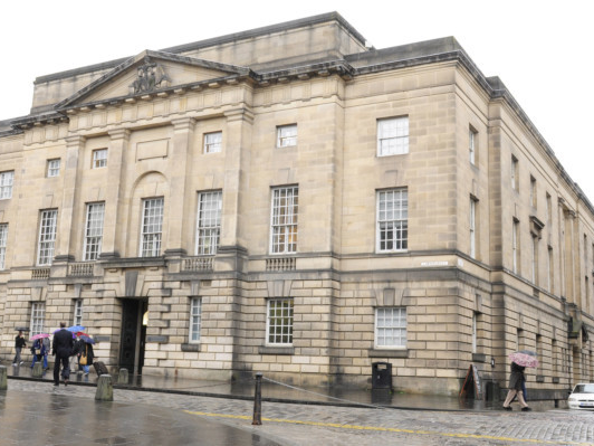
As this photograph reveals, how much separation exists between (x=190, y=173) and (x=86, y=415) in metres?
20.2

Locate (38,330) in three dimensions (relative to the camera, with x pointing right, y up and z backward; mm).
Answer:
(-13557, -5622, -36693)

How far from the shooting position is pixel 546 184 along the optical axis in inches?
1649

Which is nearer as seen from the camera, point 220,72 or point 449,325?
point 449,325

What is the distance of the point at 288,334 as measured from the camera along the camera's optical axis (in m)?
30.0

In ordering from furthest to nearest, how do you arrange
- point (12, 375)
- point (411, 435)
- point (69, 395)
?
point (12, 375) > point (69, 395) > point (411, 435)

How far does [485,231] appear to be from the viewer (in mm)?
31884

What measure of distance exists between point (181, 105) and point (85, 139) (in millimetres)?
6434

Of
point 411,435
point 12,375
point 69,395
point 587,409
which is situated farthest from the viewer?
point 587,409

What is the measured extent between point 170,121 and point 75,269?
8.83 m

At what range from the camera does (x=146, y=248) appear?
33.8 metres

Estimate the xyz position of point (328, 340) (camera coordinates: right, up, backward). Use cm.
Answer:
(129, -475, -2873)

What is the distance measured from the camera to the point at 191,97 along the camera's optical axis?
109 ft

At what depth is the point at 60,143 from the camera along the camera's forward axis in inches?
1483

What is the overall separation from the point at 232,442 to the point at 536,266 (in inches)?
1198

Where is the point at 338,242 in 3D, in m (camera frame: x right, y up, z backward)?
(1.78, -0.81, -30.18)

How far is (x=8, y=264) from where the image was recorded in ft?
130

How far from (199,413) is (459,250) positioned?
14835 millimetres

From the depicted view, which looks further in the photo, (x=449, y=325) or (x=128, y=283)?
(x=128, y=283)

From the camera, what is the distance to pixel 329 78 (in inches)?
1212

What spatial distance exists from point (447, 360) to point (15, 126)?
88.6ft

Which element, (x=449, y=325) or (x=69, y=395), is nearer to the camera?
(x=69, y=395)

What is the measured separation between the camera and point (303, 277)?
2960 cm
